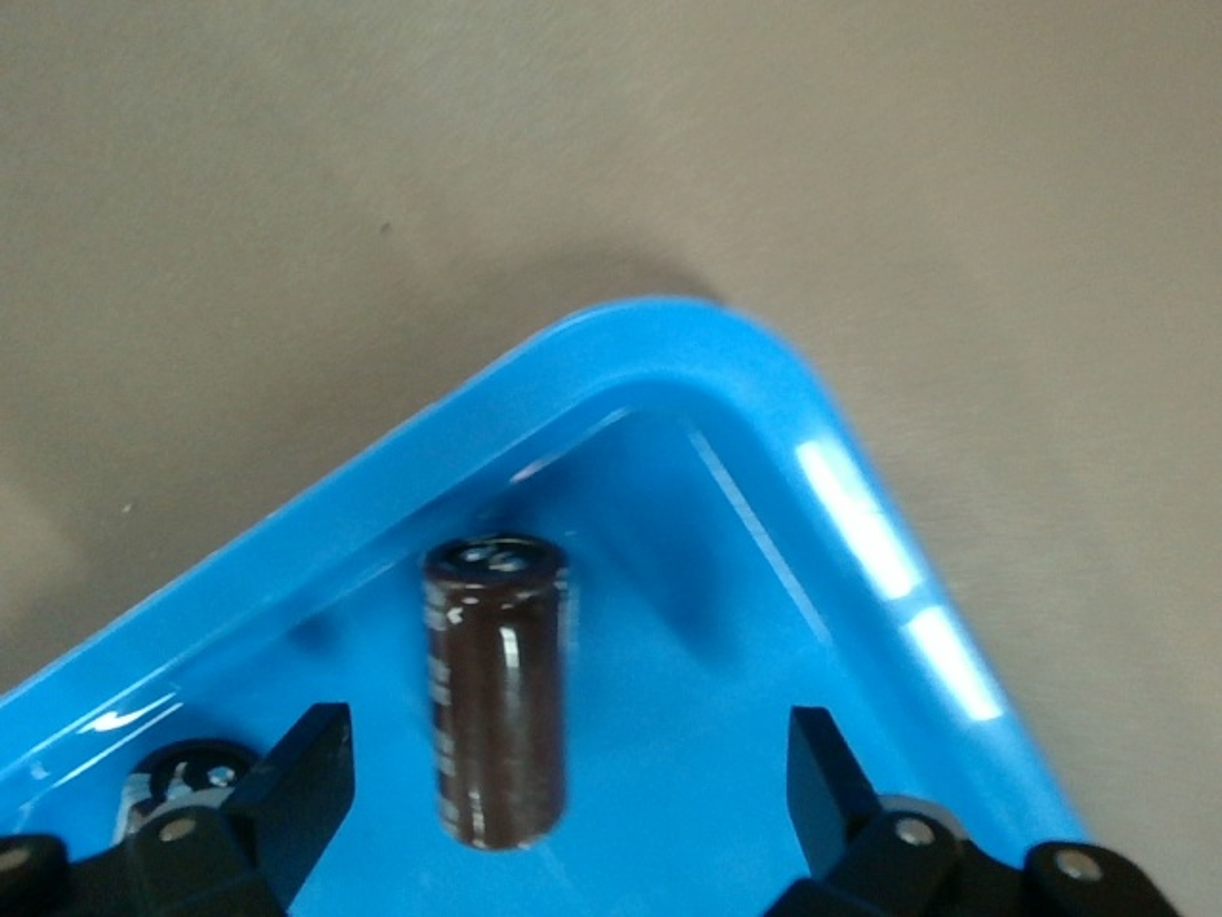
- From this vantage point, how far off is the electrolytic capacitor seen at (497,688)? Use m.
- about 0.143 metres
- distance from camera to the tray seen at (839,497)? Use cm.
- about 13.1 centimetres
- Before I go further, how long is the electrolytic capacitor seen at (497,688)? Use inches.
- about 2.5 inches
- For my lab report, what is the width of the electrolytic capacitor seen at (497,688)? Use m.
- about 0.027 metres
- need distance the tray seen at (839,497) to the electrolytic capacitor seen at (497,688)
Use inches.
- about 2.9 inches
